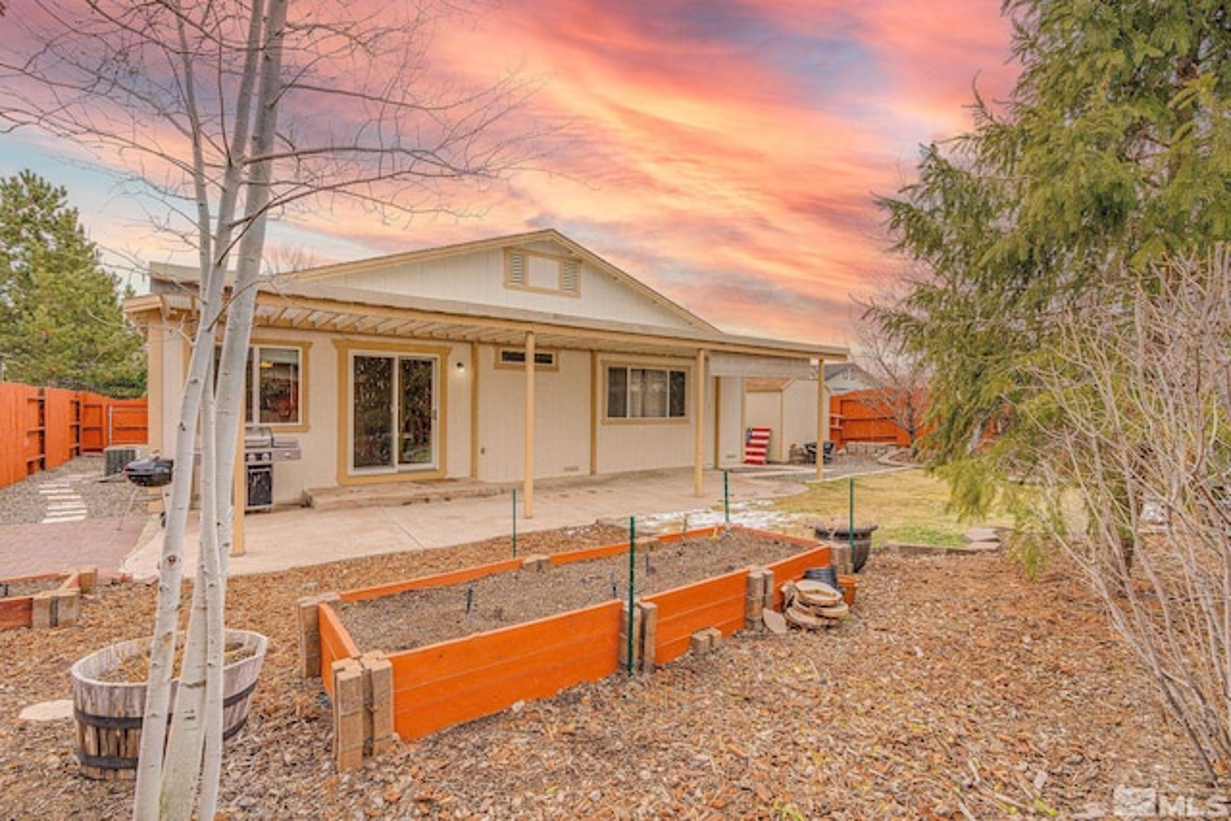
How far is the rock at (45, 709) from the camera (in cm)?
279.9
